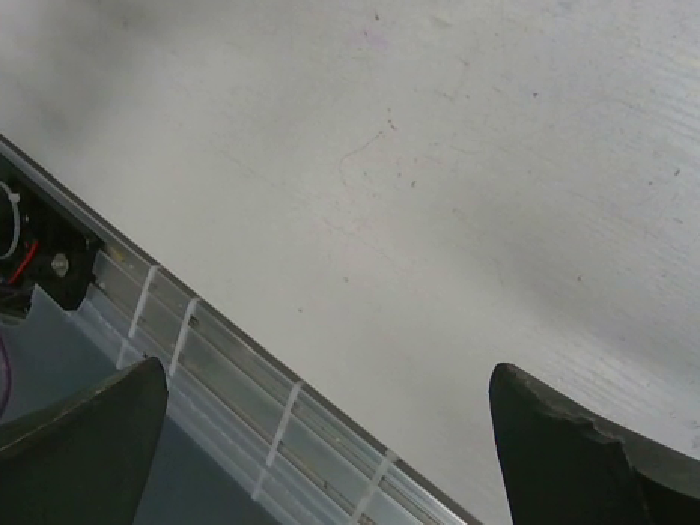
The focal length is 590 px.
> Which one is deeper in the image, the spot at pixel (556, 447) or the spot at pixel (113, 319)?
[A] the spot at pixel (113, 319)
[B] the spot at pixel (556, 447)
A
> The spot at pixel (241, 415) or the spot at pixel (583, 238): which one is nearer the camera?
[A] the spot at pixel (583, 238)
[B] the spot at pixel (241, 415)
A
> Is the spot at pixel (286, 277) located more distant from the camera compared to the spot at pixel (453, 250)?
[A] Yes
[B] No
A
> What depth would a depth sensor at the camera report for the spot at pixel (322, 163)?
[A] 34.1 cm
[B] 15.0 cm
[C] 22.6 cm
A
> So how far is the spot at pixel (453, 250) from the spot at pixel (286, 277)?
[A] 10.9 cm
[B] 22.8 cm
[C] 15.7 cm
A
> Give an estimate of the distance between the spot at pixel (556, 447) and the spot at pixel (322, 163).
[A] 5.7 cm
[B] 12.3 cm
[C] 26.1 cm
C
